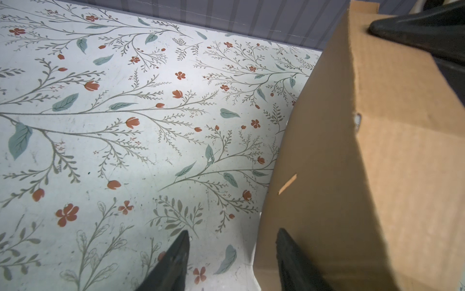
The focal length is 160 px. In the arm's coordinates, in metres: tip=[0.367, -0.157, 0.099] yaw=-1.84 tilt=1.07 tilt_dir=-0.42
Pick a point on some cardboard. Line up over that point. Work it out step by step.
Cardboard: at (368, 208)
Spot straight below the gripper: (208, 249)
Error right in the image ≈ 0.032 m
Error up in the image ≈ 0.004 m
Image right, in the arm's axes = (cos(yaw), sin(yaw)) = (cos(-1.84), sin(-1.84)) = (-0.266, -0.964)
Image up, in the arm's axes = (-sin(yaw), cos(yaw)) = (0.964, -0.266)
Move = error right × image right + error up × image up = 0.032 × (-0.266, -0.964) + 0.004 × (0.964, -0.266) = (-0.005, -0.032) m
Target = tip + move = (0.367, -0.157) + (-0.005, -0.032) = (0.362, -0.189) m
Length of the move = √((-0.005)² + (-0.032)²) = 0.032 m
Lined up before the move (within 0.02 m)? 0.032 ≥ 0.02, so no
